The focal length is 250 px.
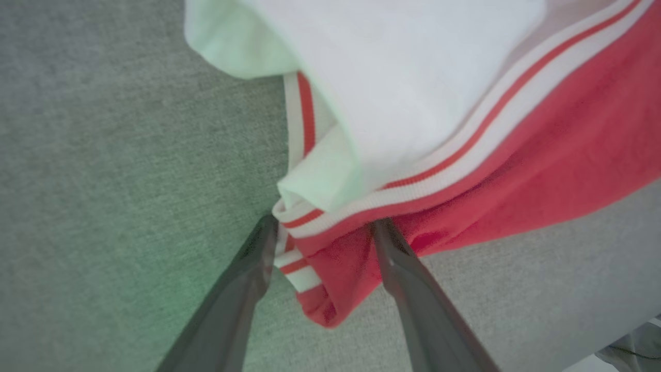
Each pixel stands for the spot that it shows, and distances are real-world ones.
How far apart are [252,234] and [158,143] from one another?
0.134 ft

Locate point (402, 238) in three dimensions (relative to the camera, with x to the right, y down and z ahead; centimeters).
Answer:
(2.5, 1.4, 8.6)

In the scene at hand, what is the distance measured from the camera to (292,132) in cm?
8.4

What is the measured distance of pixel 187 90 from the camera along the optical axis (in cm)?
7.6

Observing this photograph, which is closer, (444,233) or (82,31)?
(82,31)

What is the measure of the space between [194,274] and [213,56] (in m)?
0.073

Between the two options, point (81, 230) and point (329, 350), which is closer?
point (81, 230)

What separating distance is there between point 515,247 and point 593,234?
6.0 centimetres

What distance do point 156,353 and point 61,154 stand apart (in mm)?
79

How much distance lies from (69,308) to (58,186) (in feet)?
0.145

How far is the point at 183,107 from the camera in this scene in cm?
7.7

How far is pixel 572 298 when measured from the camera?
0.498 ft

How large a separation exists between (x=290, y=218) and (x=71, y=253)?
0.073 m

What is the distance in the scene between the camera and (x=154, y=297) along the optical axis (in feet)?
0.295

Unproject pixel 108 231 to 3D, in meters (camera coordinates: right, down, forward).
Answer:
(-0.073, 0.011, 0.081)

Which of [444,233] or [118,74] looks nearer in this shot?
[118,74]

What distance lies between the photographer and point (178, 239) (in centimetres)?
8.6

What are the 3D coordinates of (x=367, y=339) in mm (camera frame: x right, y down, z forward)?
(18, 66, 118)

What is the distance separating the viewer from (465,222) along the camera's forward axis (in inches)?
4.10

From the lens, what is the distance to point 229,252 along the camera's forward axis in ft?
0.300

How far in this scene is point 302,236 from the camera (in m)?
0.091
